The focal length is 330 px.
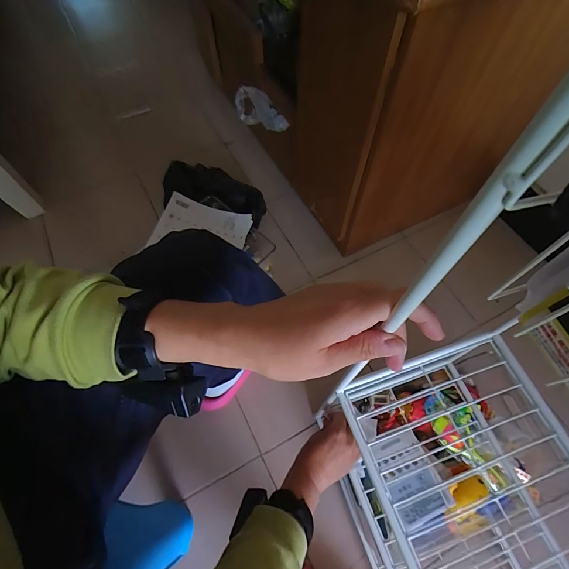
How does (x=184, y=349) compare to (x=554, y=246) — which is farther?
(x=184, y=349)

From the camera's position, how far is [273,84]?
0.768 meters

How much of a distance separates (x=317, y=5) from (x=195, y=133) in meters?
0.776

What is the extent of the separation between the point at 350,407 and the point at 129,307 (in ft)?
0.987

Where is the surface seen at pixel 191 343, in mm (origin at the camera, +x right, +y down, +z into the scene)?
(-67, 42, 234)

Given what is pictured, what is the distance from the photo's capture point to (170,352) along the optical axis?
0.248m

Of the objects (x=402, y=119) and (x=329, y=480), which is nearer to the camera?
(x=329, y=480)

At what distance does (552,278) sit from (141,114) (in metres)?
1.397

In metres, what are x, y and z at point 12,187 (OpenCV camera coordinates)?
(-0.708, -0.252, 0.852)

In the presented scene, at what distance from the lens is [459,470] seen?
55.5 centimetres

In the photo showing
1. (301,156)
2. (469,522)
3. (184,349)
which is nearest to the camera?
(184,349)

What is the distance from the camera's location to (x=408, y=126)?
1.893 feet

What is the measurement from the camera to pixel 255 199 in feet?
2.938

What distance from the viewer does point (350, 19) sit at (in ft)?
1.778

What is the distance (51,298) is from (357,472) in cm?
47.4

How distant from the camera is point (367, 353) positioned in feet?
0.737

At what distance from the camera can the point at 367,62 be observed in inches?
25.90

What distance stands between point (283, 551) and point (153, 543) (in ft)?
1.009

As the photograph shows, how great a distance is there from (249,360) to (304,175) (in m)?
0.972

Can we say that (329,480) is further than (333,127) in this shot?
No

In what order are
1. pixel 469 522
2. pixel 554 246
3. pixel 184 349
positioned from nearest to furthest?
pixel 554 246 → pixel 184 349 → pixel 469 522

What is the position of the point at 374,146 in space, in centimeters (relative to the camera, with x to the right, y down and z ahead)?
(16.8, -25.7, 60.8)

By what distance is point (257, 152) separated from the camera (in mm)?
1069
